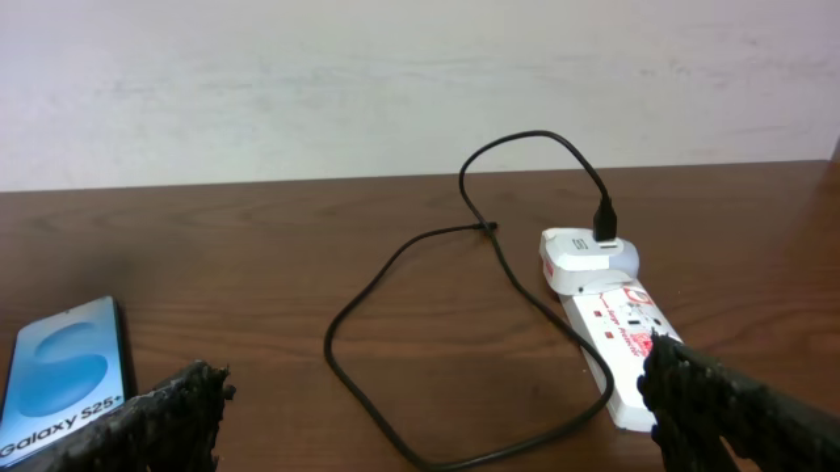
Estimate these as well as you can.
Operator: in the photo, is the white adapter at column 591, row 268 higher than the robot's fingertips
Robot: yes
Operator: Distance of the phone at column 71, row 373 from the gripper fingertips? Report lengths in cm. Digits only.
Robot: 34.7
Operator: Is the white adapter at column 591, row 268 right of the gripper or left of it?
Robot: right
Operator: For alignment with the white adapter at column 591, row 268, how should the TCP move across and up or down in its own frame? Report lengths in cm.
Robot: right 13.2 / down 8.7
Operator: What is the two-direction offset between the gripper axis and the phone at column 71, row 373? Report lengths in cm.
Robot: left 25.9 / down 15.5
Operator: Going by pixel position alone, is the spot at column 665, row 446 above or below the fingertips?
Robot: below
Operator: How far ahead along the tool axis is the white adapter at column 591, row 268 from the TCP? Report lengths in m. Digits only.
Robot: 0.213
